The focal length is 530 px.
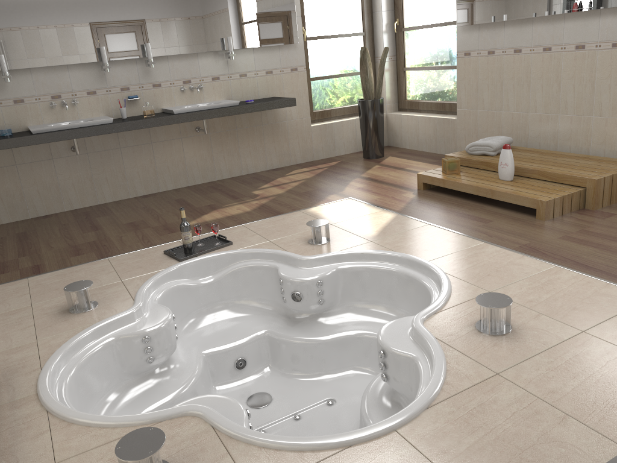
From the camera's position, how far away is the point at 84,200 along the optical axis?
5.11 metres

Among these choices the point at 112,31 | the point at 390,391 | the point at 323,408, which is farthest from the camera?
the point at 112,31

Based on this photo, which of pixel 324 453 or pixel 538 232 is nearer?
pixel 324 453

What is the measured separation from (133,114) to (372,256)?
308 centimetres

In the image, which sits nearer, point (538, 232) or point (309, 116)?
point (538, 232)

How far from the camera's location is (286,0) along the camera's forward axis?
554 centimetres

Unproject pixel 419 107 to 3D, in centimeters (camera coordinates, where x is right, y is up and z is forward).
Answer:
(130, 146, 629)

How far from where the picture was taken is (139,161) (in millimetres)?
5274

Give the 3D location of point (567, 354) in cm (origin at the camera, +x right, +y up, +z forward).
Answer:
(101, -48, 208)

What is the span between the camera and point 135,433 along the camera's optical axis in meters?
1.67

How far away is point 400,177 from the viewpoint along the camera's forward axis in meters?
5.06

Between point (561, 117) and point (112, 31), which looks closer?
point (561, 117)

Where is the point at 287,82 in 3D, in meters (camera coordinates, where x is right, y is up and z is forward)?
(-0.23, 1.63, 5.85)

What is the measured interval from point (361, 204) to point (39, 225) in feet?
9.19

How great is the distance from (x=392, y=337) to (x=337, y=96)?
4.52 m

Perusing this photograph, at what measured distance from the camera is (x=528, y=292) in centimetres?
260

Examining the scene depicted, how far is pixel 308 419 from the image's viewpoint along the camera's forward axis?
9.31 ft

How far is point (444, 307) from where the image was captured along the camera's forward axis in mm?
2531

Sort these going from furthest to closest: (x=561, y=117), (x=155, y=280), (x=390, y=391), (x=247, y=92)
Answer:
(x=247, y=92) → (x=561, y=117) → (x=155, y=280) → (x=390, y=391)

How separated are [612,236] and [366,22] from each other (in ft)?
13.8

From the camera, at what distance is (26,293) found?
3.19 m

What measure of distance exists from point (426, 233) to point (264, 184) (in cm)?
221

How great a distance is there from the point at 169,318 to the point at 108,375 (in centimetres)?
40
